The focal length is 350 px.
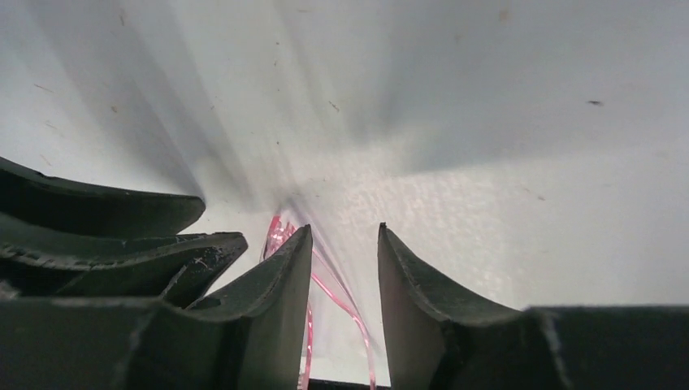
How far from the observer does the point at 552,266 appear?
0.542ft

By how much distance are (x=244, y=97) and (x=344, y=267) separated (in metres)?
0.112

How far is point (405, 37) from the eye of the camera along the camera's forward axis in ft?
0.449

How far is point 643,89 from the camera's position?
12.0 centimetres

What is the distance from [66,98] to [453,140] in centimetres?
23.9

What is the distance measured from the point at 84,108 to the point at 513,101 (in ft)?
0.808

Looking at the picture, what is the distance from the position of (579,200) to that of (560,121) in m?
0.036

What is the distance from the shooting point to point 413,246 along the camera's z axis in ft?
0.615

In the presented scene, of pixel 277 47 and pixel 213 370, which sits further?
pixel 277 47

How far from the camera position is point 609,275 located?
0.158 m

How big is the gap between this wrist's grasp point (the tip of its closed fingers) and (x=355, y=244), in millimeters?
53

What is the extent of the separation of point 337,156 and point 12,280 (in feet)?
0.418

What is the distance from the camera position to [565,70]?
12.4 centimetres

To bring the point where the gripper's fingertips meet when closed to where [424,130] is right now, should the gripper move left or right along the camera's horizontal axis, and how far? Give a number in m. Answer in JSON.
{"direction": "right", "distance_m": 0.035}

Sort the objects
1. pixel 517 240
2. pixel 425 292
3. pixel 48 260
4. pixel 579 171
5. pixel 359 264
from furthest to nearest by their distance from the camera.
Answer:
pixel 359 264 → pixel 517 240 → pixel 579 171 → pixel 48 260 → pixel 425 292

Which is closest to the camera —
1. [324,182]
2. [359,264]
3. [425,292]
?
[425,292]

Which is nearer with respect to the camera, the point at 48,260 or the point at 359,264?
the point at 48,260

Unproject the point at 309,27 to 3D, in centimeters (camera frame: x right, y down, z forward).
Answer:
(-1.6, -7.1, 14.7)

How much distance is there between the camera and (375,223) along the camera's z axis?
0.188 meters

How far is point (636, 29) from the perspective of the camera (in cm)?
11.2

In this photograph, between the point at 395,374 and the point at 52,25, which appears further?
the point at 52,25

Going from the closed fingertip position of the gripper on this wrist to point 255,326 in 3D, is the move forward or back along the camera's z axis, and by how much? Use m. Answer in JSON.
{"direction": "back", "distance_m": 0.092}

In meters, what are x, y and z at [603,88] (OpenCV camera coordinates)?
(0.091, -0.038, 0.123)

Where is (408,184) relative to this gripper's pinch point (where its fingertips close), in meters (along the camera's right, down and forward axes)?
(0.031, -0.022, 0.020)

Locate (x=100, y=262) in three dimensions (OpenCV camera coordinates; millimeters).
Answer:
(-90, 25, 126)

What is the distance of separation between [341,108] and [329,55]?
0.92 inches

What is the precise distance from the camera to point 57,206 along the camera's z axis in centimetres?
16.2
